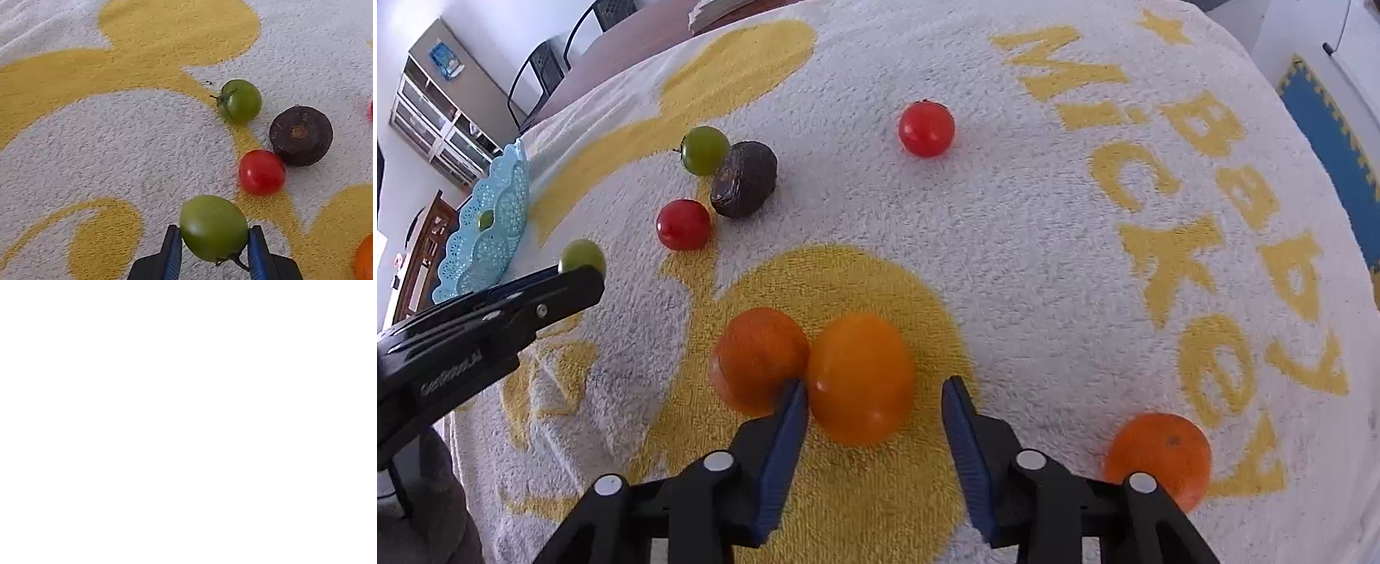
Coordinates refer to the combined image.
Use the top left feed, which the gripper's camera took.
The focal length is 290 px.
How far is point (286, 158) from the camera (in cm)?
17.7
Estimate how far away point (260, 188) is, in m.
0.16
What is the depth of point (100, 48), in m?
0.22
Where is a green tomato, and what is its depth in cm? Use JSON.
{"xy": [213, 234], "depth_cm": 11.3}
